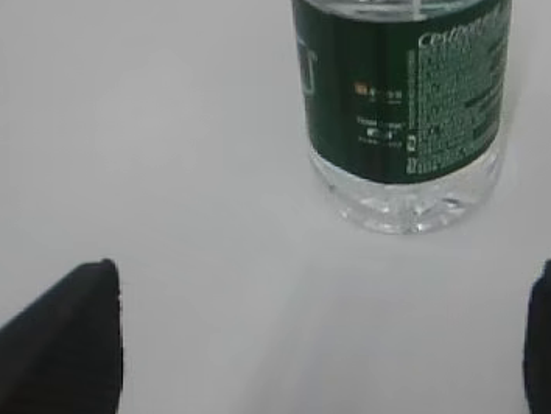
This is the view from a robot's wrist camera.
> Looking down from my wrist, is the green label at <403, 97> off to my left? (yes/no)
No.
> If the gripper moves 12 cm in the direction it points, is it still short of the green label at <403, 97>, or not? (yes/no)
No.
